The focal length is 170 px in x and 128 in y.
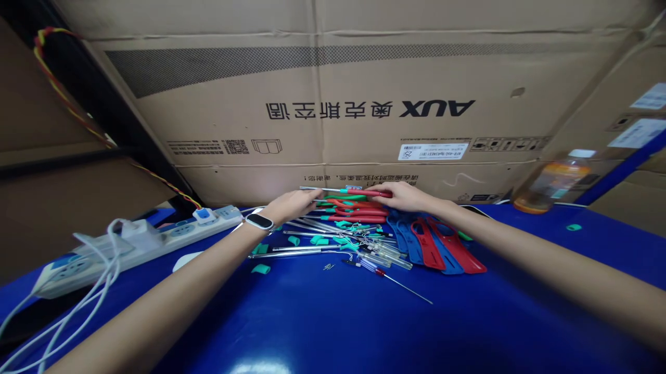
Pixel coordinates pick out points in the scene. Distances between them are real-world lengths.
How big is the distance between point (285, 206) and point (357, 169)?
0.665ft

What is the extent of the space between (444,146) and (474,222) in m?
0.223

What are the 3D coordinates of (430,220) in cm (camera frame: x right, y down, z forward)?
(20.8, 10.2, 37.8)

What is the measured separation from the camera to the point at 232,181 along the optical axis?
1.393 feet

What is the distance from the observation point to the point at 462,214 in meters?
0.259

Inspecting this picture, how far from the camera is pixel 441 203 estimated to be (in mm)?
287

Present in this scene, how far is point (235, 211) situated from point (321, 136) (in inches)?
12.50

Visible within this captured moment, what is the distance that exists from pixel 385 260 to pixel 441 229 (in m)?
0.157

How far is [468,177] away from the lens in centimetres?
42.5

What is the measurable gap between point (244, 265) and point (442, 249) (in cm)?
36.0

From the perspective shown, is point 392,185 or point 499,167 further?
point 499,167

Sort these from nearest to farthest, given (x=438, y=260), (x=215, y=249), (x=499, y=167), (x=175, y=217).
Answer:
(x=215, y=249)
(x=438, y=260)
(x=499, y=167)
(x=175, y=217)

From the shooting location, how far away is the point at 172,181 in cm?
43.5

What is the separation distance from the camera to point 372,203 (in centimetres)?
44.2

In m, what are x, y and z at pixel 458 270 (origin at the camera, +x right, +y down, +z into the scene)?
(0.198, 0.183, 0.277)

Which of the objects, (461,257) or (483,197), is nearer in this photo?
(461,257)

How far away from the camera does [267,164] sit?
1.286 feet

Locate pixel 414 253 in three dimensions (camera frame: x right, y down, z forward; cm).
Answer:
(13.8, 16.2, 30.5)

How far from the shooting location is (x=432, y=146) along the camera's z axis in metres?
0.364

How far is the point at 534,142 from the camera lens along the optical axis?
1.189 feet

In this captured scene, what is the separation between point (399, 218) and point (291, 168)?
0.306 meters

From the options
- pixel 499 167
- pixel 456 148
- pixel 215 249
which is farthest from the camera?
pixel 499 167

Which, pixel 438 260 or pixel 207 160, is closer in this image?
pixel 438 260
